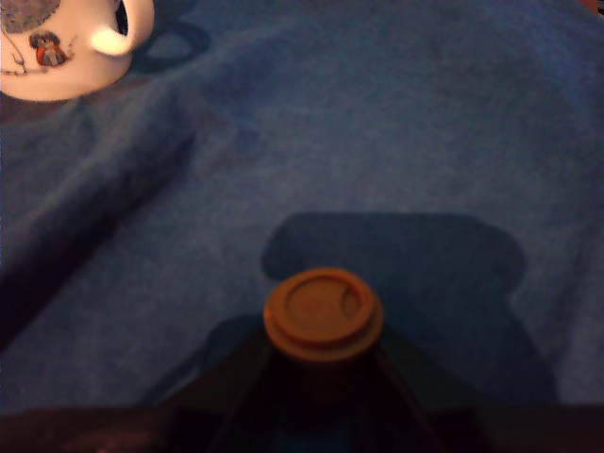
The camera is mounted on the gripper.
Now determine: the spot at 22,174 or the spot at 540,349, which is farther from the camera?
A. the spot at 22,174
B. the spot at 540,349
A
30 centimetres — is the spot at 396,207 closer than that to the camera?
A. No
B. Yes
B
Could you work out the distance between the spot at 22,174 and the spot at 271,199?
A. 2.6 centimetres
B. 5.1 centimetres
C. 9.7 centimetres
D. 1.4 centimetres
C
Could you tell me how far apart the spot at 396,207 and the spot at 40,351 really are?
A. 22.0 centimetres
B. 12.9 centimetres
B
Depth to the spot at 271,199, please.
A. 16.8 centimetres
B. 9.2 centimetres
A
Give me the direct distance from the spot at 533,260 to the spot at 540,349.
A. 3.5 centimetres
B. 7.0 centimetres
A
Tell which is farther away: the spot at 0,232 or the spot at 40,351.
A. the spot at 0,232
B. the spot at 40,351
A
